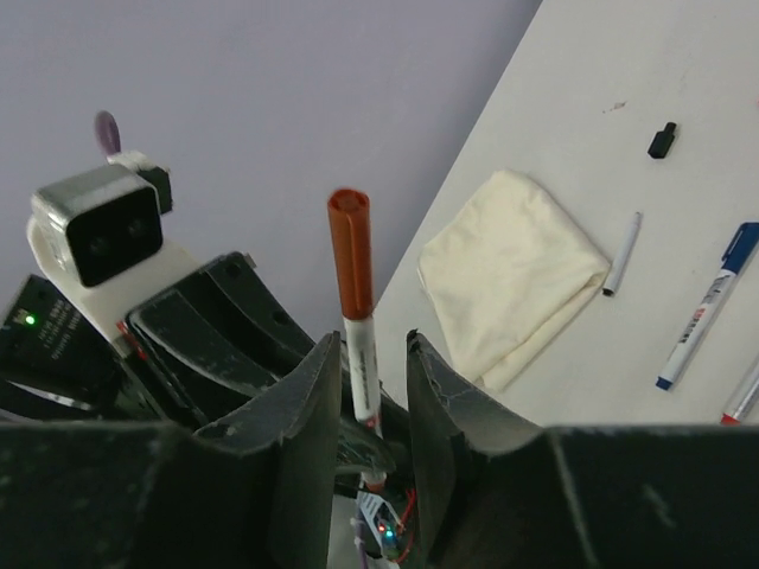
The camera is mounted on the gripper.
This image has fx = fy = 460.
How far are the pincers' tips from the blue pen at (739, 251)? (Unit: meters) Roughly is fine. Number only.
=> 0.32
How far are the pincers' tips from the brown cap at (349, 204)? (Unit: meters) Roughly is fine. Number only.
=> 0.05
